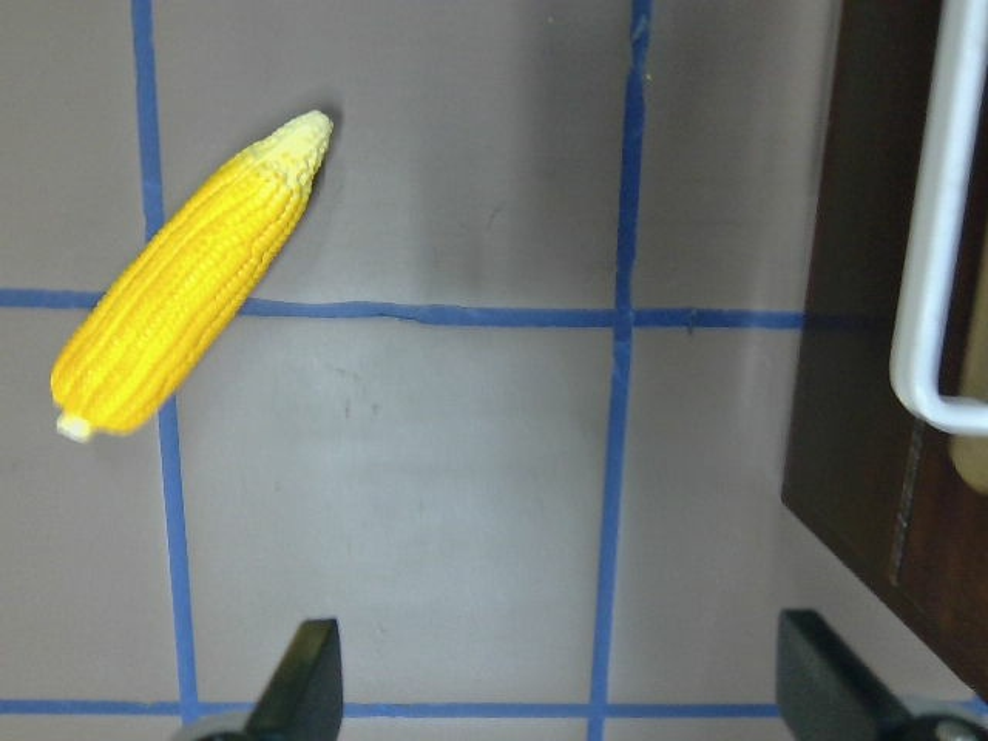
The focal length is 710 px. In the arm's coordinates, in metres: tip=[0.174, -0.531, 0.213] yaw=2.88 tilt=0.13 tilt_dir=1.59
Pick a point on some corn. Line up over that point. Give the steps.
Corn: pixel (159, 317)
Spot straight below the gripper: (506, 386)
Offset right in the picture ≈ -0.157 m
Offset up in the picture ≈ 0.047 m
Picture right, in the arm's axes = (cos(yaw), sin(yaw)) = (cos(2.88), sin(2.88)) = (-0.966, 0.259)
Picture up, in the arm's axes = (-sin(yaw), cos(yaw)) = (-0.259, -0.966)
Move = offset right × picture right + offset up × picture up = -0.157 × (-0.966, 0.259) + 0.047 × (-0.259, -0.966) = (0.139, -0.086) m
Goal = tip + move = (0.174, -0.531) + (0.139, -0.086) = (0.313, -0.617) m
Length of the move = √(0.139² + (-0.086)²) = 0.163 m
Lined up before the move (within 0.02 m)? 0.163 ≥ 0.02, so no
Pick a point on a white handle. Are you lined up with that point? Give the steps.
White handle: pixel (959, 70)
Spot straight below the gripper: (506, 386)
Offset right in the picture ≈ 0.145 m
Offset up in the picture ≈ 0.135 m
Picture right, in the arm's axes = (cos(yaw), sin(yaw)) = (cos(2.88), sin(2.88)) = (-0.966, 0.259)
Picture up, in the arm's axes = (-sin(yaw), cos(yaw)) = (-0.259, -0.966)
Move = offset right × picture right + offset up × picture up = 0.145 × (-0.966, 0.259) + 0.135 × (-0.259, -0.966) = (-0.175, -0.093) m
Goal = tip + move = (0.174, -0.531) + (-0.175, -0.093) = (-0.001, -0.624) m
Length of the move = √((-0.175)² + (-0.093)²) = 0.198 m
Lined up (within 0.02 m)? 0.198 ≥ 0.02, so no
